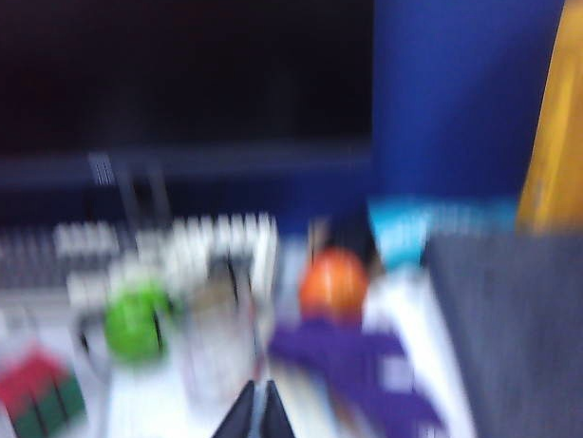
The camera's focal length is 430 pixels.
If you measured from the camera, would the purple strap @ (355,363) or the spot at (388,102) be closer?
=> The purple strap @ (355,363).
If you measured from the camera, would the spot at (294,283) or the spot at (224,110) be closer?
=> The spot at (224,110).
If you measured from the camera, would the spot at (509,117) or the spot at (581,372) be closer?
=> The spot at (581,372).
